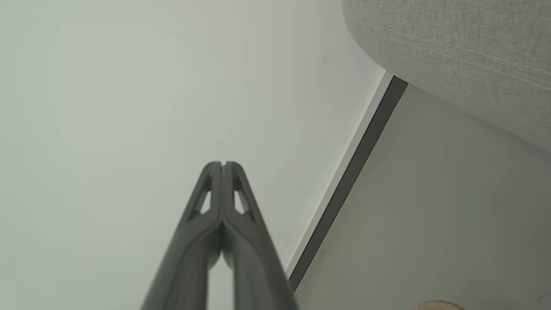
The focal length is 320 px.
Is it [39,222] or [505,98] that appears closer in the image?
[505,98]

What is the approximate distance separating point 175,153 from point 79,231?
323 millimetres

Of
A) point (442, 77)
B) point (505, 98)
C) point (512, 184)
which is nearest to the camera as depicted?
point (505, 98)

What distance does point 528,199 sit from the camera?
49.7cm

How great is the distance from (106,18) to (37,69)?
0.170 meters

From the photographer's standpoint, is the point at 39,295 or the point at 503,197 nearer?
the point at 503,197

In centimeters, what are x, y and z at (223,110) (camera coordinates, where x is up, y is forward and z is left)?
(9.6, 67.4, 11.4)

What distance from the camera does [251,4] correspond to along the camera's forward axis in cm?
59.4

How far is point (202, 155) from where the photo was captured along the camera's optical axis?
2.318 ft

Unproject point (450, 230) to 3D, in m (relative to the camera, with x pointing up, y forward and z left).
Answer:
(-0.131, 0.600, -0.300)

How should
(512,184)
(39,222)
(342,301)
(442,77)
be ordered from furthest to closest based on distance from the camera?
1. (342,301)
2. (39,222)
3. (512,184)
4. (442,77)

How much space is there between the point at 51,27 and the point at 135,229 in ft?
1.594

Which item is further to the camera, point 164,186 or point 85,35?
point 164,186

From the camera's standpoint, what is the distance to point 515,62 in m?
0.200

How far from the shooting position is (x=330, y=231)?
91.7 cm

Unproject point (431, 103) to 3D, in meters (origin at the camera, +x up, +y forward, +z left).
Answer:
(0.104, 0.690, -0.310)

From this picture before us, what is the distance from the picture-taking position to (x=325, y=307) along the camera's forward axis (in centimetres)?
86.9

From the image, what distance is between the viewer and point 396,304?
66.8 centimetres

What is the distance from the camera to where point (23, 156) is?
1.989 ft

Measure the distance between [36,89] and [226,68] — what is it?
0.379 meters

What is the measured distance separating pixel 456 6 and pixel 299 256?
0.784 m

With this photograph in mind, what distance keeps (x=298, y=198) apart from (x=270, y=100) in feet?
0.903

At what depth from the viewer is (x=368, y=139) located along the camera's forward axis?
78.7 centimetres
